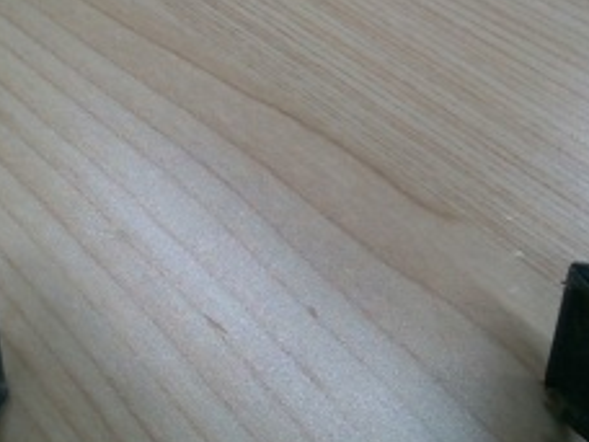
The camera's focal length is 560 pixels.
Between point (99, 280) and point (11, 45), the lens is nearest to point (99, 280).
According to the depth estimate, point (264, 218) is 0.11 m from the camera.
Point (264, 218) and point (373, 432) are 0.04 m apart.
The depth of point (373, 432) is 0.09 m.
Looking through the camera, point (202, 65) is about 0.13 m away.
